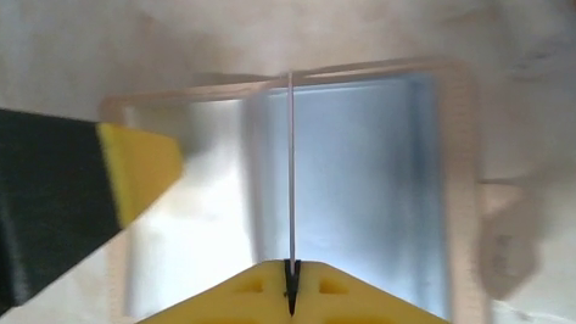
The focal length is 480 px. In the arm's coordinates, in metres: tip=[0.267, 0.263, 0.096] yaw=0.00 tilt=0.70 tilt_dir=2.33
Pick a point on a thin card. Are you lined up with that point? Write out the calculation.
Thin card: pixel (290, 163)
Spot straight below the gripper: (415, 215)
Error right in the picture ≈ -0.047 m
Error up in the picture ≈ 0.017 m
Picture right, in the arm's axes = (cos(yaw), sin(yaw)) = (cos(0.00), sin(0.00)) = (1.000, 0.000)
Picture up, in the arm's axes = (-sin(yaw), cos(yaw)) = (0.000, 1.000)
Move = error right · picture right + error up · picture up = -0.047 · (1.000, 0.000) + 0.017 · (0.000, 1.000) = (-0.047, 0.017) m
Goal = tip + move = (0.267, 0.263) + (-0.047, 0.017) = (0.220, 0.280) m
Distance to move = √((-0.047)² + 0.017²) = 0.050 m
Lined up (within 0.02 m)? 0.050 ≥ 0.02, so no
